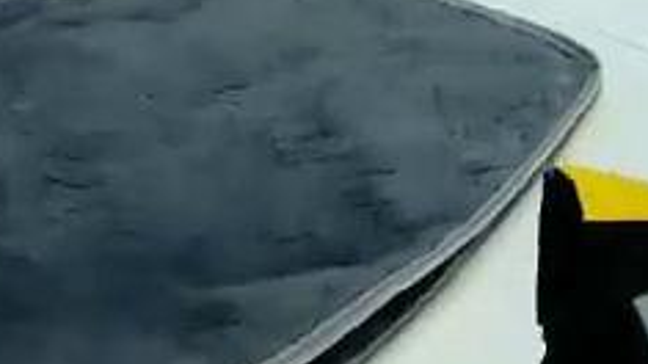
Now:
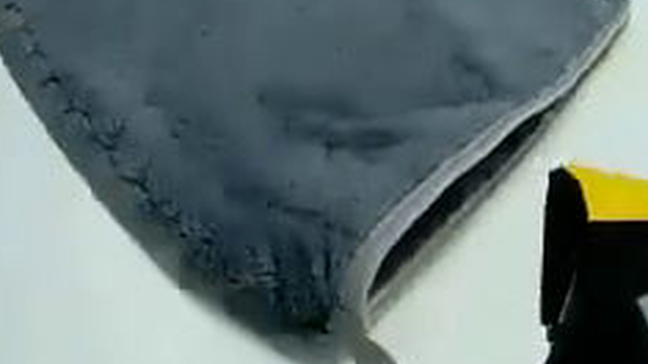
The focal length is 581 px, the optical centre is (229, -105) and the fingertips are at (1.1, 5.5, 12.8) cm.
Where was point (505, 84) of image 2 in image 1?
[406, 222]
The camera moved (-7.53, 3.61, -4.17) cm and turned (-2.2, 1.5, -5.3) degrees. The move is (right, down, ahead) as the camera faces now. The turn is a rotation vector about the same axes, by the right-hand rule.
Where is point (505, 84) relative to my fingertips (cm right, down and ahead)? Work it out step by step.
In image 1: (406, 222)
Lens distortion: too large to triangulate
Estimated depth ~ 24.0 cm
Right of the camera ~ 12.9 cm
Down from the camera ~ 8.9 cm
Offset = (right, down, depth) - fingertips = (12.9, 8.9, 24.0) - (1.1, 5.5, 12.8) = (11.8, 3.4, 11.2) cm
Would the fingertips close on that exact spot? no
